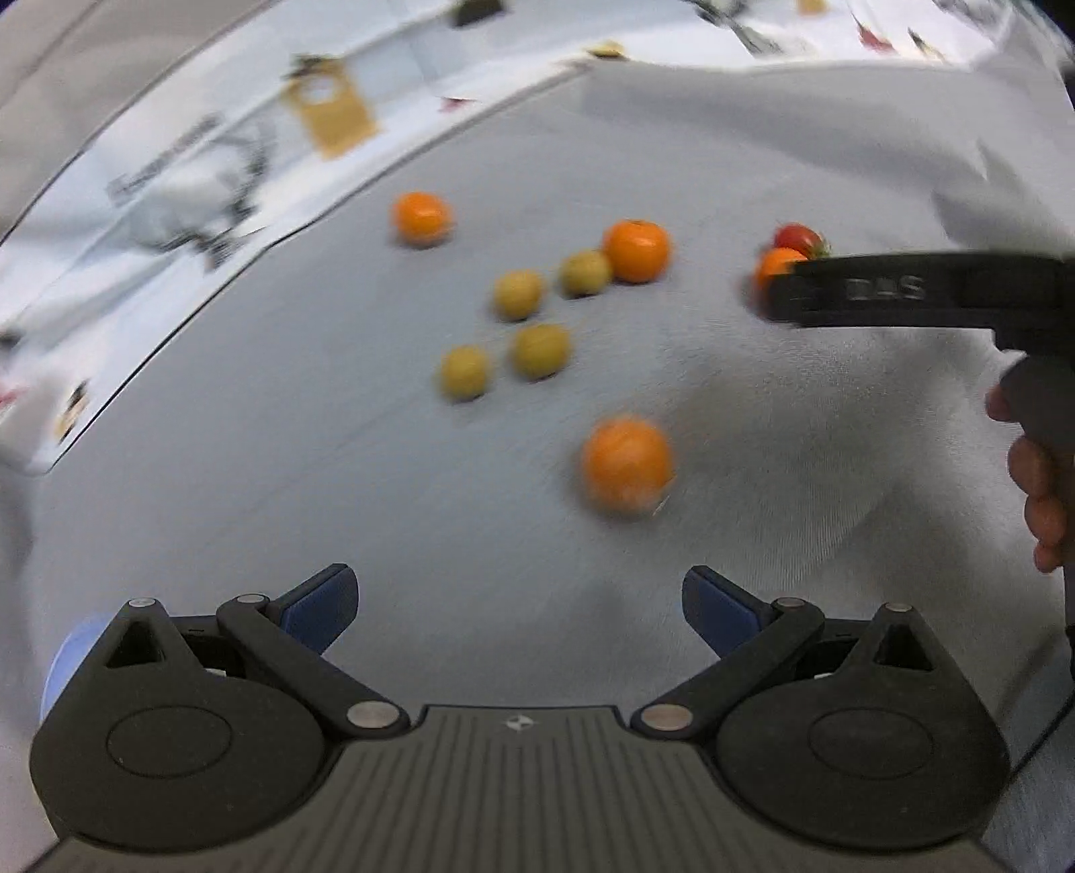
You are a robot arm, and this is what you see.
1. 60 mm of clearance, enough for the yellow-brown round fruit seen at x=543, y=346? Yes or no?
yes
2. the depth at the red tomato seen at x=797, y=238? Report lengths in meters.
roughly 0.24 m
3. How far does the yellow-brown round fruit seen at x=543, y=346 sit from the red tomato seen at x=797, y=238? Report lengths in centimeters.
roughly 16 cm
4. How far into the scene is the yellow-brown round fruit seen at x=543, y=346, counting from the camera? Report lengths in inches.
roughly 9 in
